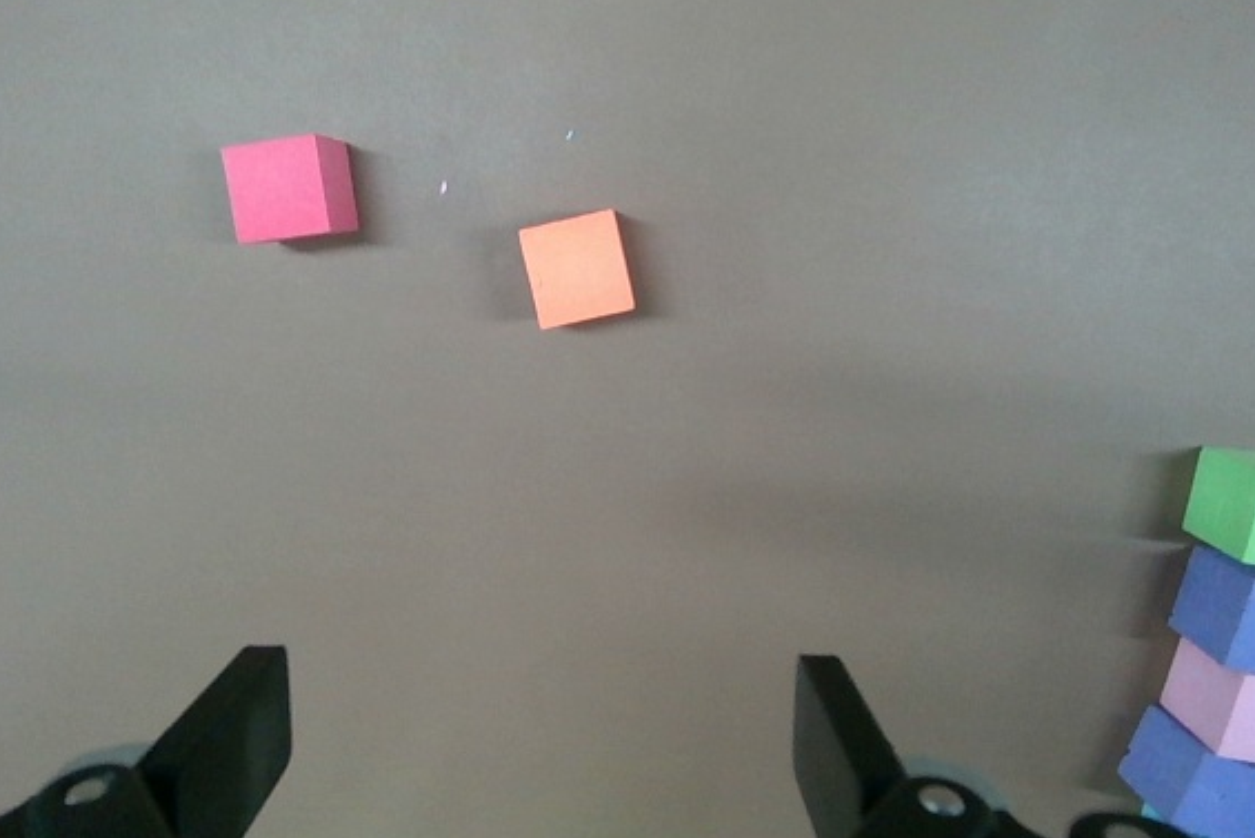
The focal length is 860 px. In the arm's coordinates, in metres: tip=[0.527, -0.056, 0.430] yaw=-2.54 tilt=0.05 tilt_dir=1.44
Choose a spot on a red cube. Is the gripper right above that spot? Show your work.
Red cube: pixel (292, 187)
Going straight down, the gripper lands at: (606, 382)
Error right in the image ≈ -0.186 m
Error up in the image ≈ 0.129 m
Image right, in the arm's axes = (cos(yaw), sin(yaw)) = (cos(-2.54), sin(-2.54)) = (-0.824, -0.566)
Image up, in the arm's axes = (-sin(yaw), cos(yaw)) = (0.566, -0.824)
Move = error right × image right + error up × image up = -0.186 × (-0.824, -0.566) + 0.129 × (0.566, -0.824) = (0.226, -0.001) m
New position = tip + move = (0.527, -0.056) + (0.226, -0.001) = (0.753, -0.057) m
Length of the move = √(0.226² + (-0.001)²) = 0.226 m
Lined up (within 0.02 m)? 0.226 ≥ 0.02, so no
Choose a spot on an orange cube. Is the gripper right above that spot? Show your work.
Orange cube: pixel (578, 267)
Going straight down, the gripper lands at: (606, 382)
Error right in the image ≈ -0.013 m
Error up in the image ≈ 0.078 m
Image right, in the arm's axes = (cos(yaw), sin(yaw)) = (cos(-2.54), sin(-2.54)) = (-0.824, -0.566)
Image up, in the arm's axes = (-sin(yaw), cos(yaw)) = (0.566, -0.824)
Move = error right × image right + error up × image up = -0.013 × (-0.824, -0.566) + 0.078 × (0.566, -0.824) = (0.055, -0.057) m
New position = tip + move = (0.527, -0.056) + (0.055, -0.057) = (0.582, -0.113) m
Length of the move = √(0.055² + (-0.057)²) = 0.079 m
Lined up (within 0.02 m)? 0.079 ≥ 0.02, so no
